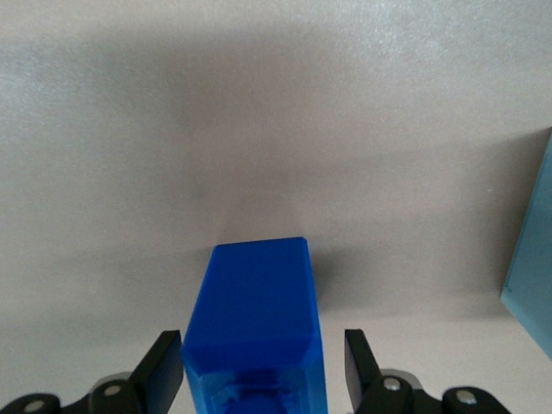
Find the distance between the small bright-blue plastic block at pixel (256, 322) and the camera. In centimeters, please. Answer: 12.8
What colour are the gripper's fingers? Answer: Black
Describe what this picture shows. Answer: A bright blue block sits by the black fingers of a gripper on a pale surface, with part of a blue-gray object at the right edge.
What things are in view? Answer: A bright blue block, a blue-gray object, two gripper fingers and a pale surface
